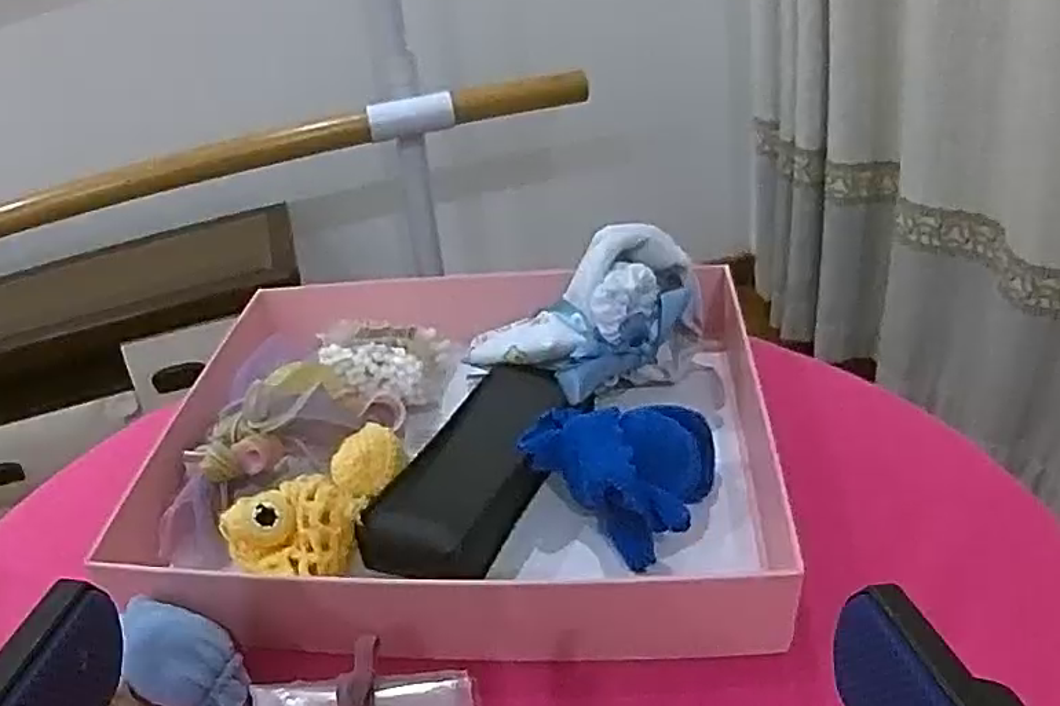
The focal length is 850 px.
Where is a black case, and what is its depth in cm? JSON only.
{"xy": [448, 515], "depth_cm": 34.4}
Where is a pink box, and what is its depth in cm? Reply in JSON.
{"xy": [622, 614], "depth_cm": 28.5}
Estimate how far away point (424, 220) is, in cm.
135.0
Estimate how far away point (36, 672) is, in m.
0.083
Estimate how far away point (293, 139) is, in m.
1.190
